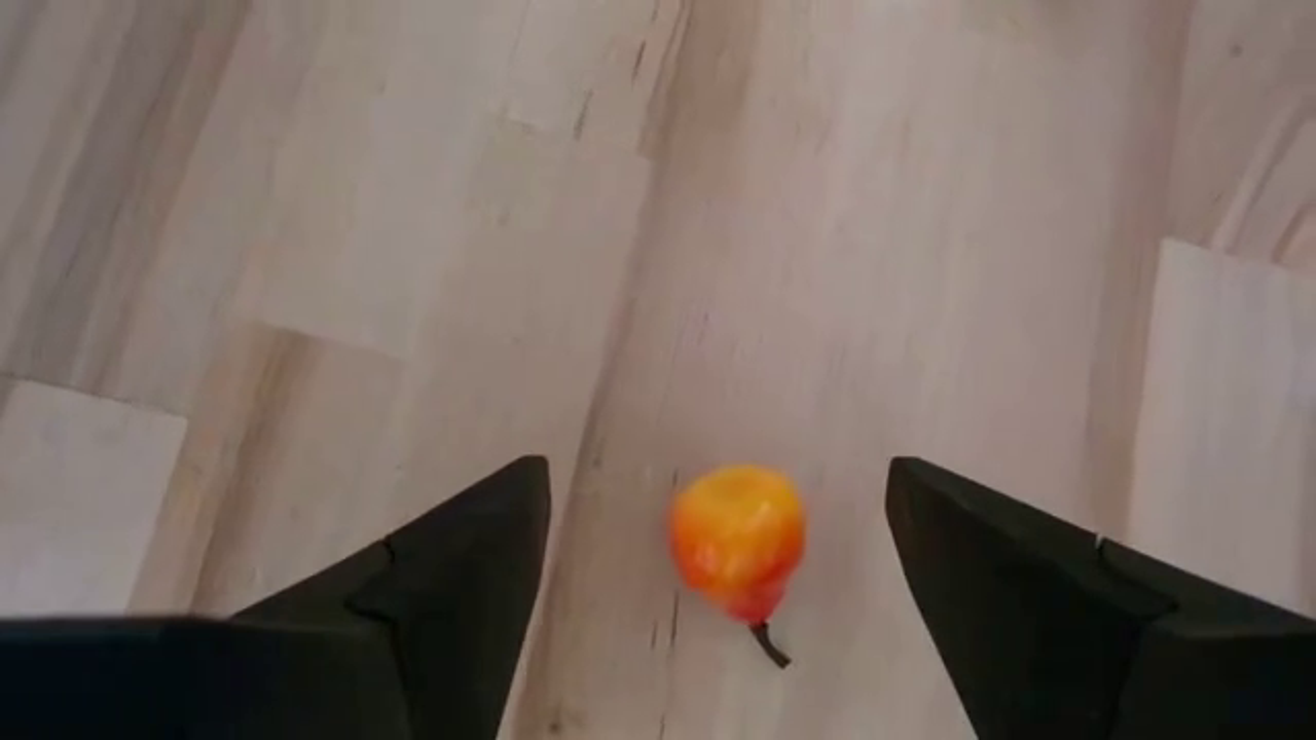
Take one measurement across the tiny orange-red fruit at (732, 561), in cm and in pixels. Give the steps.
True span: about 2.6 cm
Edges: (671, 553), (794, 569)
Apparent span = sqrt((794 - 671)^2 + (569 - 553)^2) = 124 px
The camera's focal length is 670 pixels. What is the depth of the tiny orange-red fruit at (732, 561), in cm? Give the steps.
Depth = focal length * true span / apparent span = 670 * 2.6 / 124 = 14.0 cm
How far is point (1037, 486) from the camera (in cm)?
16.6
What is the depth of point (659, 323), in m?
0.17
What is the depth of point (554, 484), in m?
0.16
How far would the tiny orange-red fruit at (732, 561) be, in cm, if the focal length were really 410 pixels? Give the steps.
Depth = focal length * true span / apparent span = 410 * 2.6 / 124 = 8.6 cm
